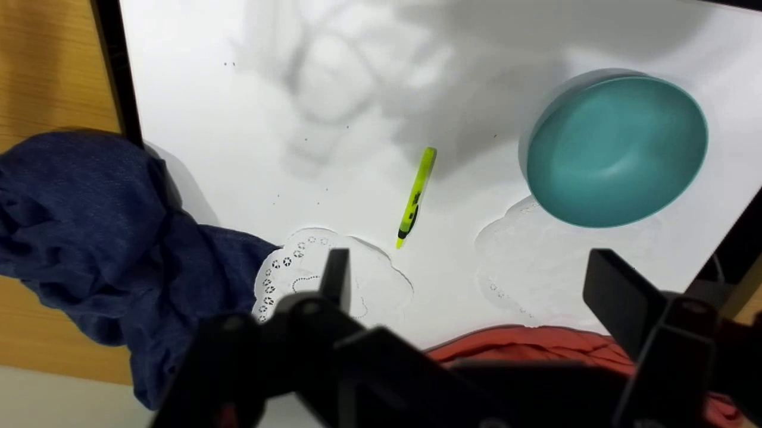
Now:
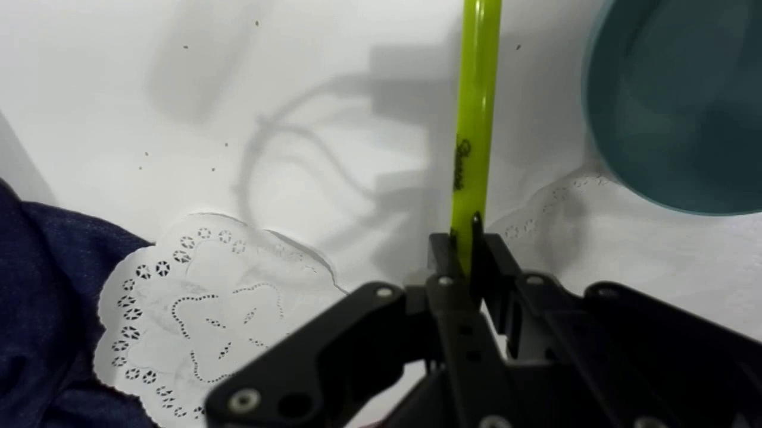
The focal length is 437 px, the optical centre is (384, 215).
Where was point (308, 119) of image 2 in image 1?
[376, 175]
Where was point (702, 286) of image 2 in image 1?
hidden
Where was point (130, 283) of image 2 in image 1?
[269, 271]
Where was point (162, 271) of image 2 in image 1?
[286, 263]
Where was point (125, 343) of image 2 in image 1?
[265, 307]
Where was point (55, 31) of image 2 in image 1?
[230, 133]
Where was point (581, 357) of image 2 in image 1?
on the gripper
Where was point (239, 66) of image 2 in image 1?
[336, 149]
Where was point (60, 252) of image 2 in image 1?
[224, 254]
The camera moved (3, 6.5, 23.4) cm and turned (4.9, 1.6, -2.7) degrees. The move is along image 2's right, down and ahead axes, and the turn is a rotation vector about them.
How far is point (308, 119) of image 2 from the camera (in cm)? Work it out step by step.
Same point in image 1: (376, 175)
Lens distortion: small
Corrected for the turn = (376, 175) rotated by (-4.9, -1.6, 2.7) degrees = (365, 212)
Shift in y = 212 − 119 = 93 px
Pixels from centre = 212 − 215 = -3 px
Depth = (focal length × move down − pixels from centre × move ahead) ÷ shift = (437 × 6.5 − (-3) × 23.4) ÷ 93 = (2840.5 − (-70.2)) ÷ 93 = 2910.7 ÷ 93 = 31.3 cm
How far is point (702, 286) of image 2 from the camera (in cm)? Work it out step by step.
Same point in image 1: hidden, so can't triangulate
Depth by eye ≈ 35.4 cm
